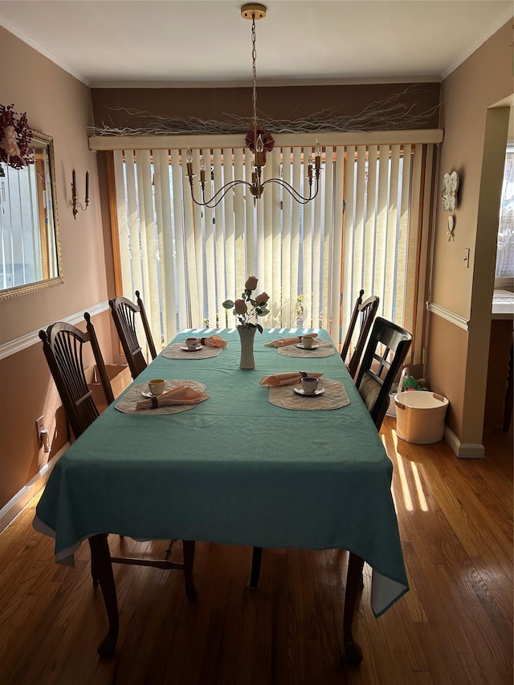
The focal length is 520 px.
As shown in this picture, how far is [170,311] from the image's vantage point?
422cm

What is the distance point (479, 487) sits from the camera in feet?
9.75

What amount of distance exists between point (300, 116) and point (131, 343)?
2181 millimetres

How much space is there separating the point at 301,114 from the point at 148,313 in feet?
6.42

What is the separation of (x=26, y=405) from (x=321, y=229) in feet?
8.11

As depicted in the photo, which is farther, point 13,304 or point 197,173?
point 197,173

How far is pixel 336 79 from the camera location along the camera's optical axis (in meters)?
3.79

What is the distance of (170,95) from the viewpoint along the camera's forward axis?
388 cm

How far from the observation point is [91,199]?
3936 mm

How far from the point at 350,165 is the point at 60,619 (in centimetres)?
341

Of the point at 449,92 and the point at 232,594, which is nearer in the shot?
the point at 232,594

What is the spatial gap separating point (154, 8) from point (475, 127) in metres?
1.94

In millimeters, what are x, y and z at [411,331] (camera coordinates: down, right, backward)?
(-90, 1239, -4129)

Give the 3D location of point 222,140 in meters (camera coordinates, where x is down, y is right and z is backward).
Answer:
(-1.51, -0.26, -3.84)

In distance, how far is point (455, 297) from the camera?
3.46 meters

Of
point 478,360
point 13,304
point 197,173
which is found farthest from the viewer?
point 197,173

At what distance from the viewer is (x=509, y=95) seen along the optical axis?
2637 millimetres

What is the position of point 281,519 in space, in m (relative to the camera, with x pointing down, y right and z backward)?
(0.53, 0.07, -1.55)

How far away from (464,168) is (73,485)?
9.84 feet

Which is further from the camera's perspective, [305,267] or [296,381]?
[305,267]

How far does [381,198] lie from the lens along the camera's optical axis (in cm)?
396

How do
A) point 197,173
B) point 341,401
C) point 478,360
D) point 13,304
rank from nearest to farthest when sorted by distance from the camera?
1. point 341,401
2. point 13,304
3. point 478,360
4. point 197,173

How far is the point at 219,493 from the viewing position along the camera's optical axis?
1534mm
